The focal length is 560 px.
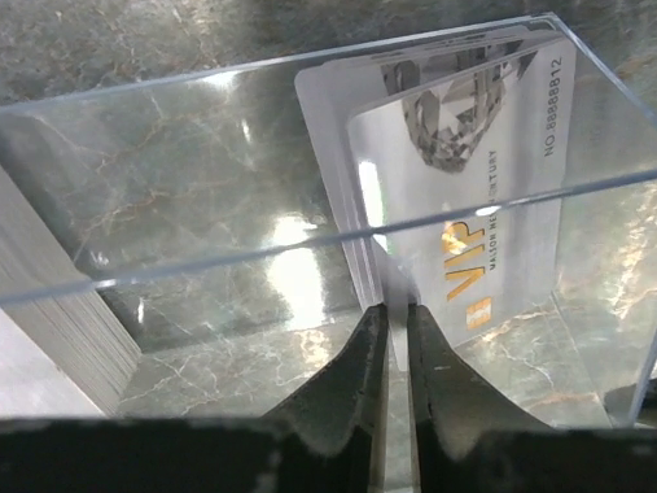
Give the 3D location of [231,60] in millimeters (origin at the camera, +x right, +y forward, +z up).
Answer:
(-21, 128, 41)

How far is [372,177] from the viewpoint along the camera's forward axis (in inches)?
4.82

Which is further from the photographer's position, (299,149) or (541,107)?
(299,149)

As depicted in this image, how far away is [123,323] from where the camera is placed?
185 millimetres

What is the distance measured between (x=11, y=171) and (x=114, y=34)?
0.153 feet

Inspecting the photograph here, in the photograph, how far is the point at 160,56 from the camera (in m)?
0.128

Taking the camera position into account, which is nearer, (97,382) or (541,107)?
(541,107)

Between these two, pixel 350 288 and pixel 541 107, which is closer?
pixel 541 107

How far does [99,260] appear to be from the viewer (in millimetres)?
167

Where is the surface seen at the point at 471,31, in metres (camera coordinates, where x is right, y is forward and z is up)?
(0.032, 0.124, 0.049)

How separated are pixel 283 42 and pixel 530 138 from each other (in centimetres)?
5.9

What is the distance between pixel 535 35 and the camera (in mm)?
113

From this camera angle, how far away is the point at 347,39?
12.6 cm

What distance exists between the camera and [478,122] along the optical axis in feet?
0.373

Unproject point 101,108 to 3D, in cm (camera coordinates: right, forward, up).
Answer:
(-5.1, 13.6, 3.1)

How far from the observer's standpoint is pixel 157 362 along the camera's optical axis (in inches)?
7.86

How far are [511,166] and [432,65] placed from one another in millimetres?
29

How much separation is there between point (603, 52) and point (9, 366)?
0.166 meters

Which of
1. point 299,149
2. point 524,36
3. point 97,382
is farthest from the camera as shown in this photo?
point 97,382

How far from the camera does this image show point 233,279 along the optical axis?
174mm

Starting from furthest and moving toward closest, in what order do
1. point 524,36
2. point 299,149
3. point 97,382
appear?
point 97,382 > point 299,149 > point 524,36

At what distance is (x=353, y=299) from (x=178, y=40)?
9.3 cm

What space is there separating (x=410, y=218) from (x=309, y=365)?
0.097 m
